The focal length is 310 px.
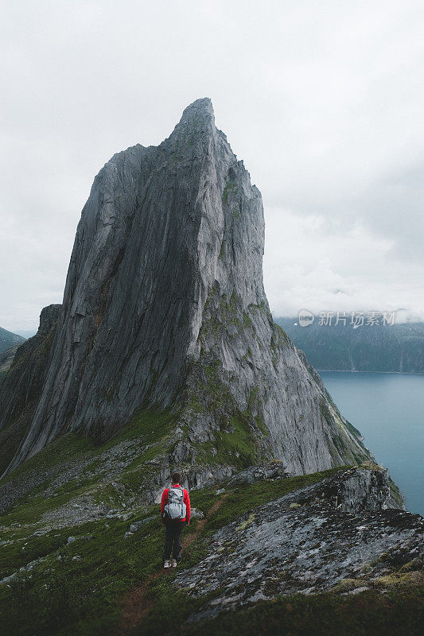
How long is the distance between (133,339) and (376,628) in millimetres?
67293

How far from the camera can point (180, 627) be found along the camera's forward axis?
7.87m

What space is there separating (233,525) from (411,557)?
32.1ft

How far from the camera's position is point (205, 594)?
988 cm

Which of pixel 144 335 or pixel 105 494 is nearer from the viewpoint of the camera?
pixel 105 494

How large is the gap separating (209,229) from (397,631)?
240ft

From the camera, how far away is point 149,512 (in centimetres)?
2433

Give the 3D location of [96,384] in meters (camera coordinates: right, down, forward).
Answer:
(-25.78, 14.84, 70.12)

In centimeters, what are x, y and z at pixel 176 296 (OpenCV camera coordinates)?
(-755, -445, 6619)

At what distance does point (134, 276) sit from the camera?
253ft

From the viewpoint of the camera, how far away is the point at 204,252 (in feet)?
228

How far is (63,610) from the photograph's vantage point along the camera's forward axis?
9938 mm

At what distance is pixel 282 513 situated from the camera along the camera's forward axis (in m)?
15.7

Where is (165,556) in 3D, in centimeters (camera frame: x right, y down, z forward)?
(-200, 1037, 1361)

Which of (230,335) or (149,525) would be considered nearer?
(149,525)

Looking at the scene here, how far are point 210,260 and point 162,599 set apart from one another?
65493 mm

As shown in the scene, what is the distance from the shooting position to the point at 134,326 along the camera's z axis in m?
70.8

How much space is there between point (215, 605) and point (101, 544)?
13.4 meters

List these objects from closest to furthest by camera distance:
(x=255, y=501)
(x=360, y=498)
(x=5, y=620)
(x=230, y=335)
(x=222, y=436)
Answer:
(x=5, y=620)
(x=360, y=498)
(x=255, y=501)
(x=222, y=436)
(x=230, y=335)

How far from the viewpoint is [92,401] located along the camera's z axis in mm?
67062

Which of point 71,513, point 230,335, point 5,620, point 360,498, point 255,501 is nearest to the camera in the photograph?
point 5,620

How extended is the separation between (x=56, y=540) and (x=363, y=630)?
2256cm

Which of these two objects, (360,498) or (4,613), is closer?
(4,613)
